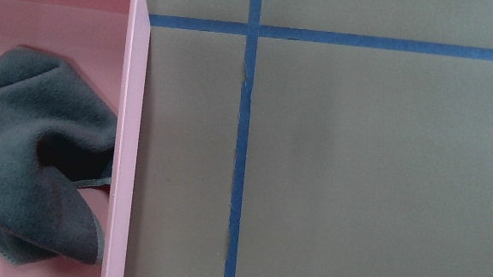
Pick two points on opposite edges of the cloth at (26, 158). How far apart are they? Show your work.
Physical size ≈ 18.4 cm
Edges: (16, 263), (37, 51)
Size in the image = √((37 − 16)² + (263 − 51)²) = 213 px
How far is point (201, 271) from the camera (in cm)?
36.0
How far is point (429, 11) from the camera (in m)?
0.354
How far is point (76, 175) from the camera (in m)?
0.339
